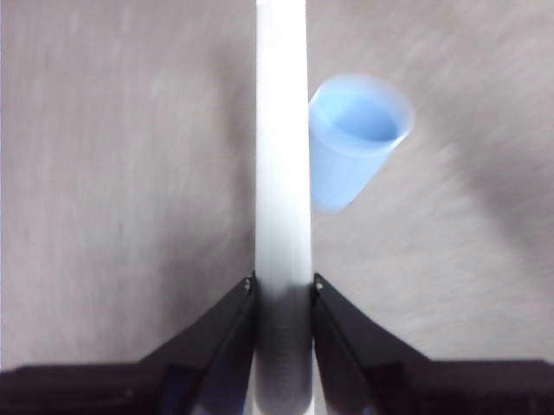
Operator: How distant is the cup brush @ (283, 173) from the spot at pixel (212, 13)? Use cm.
Robot: 53.6 cm
Operator: Can you tell how far the spot at pixel (219, 199) is from the camera? Use cm.
Robot: 38.6 cm
Operator: What is the distance between the camera and the cup brush @ (283, 173)? Use cm.
Robot: 11.9 cm
